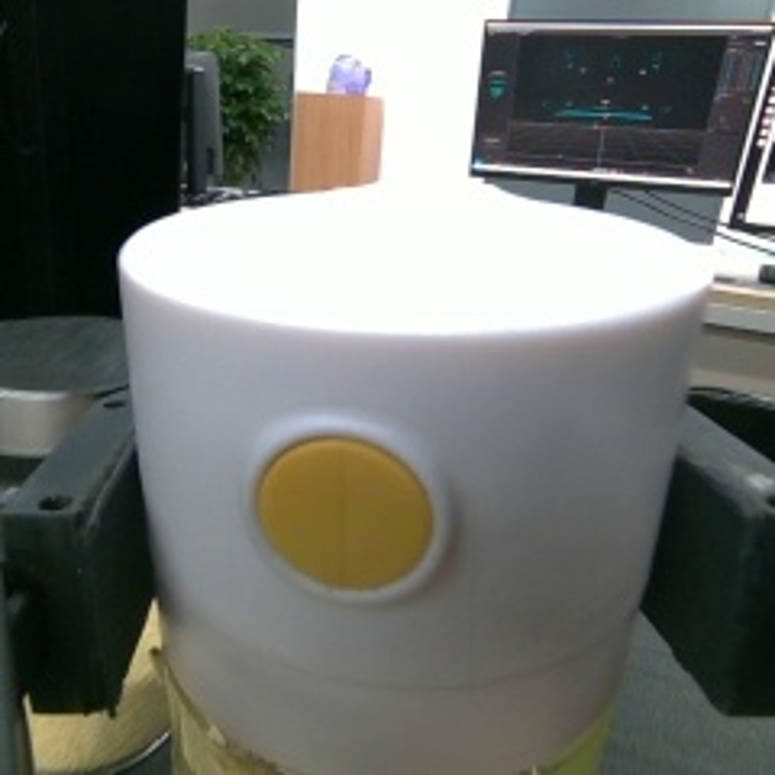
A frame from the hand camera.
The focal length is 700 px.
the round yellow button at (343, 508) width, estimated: 1.2 centimeters.
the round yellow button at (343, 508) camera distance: 4.7 centimeters.
